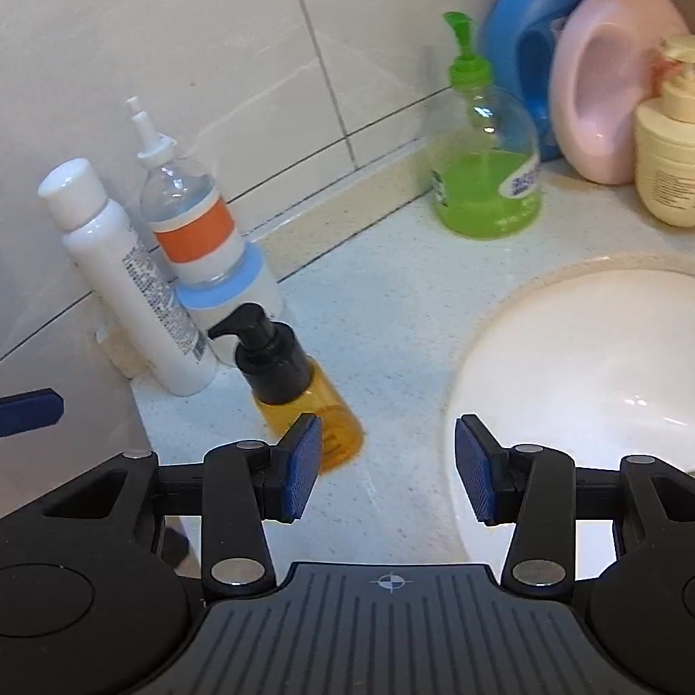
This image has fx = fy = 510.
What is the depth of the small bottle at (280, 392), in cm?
24.5
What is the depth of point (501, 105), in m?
0.332
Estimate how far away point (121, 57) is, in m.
0.264
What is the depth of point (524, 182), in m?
0.352
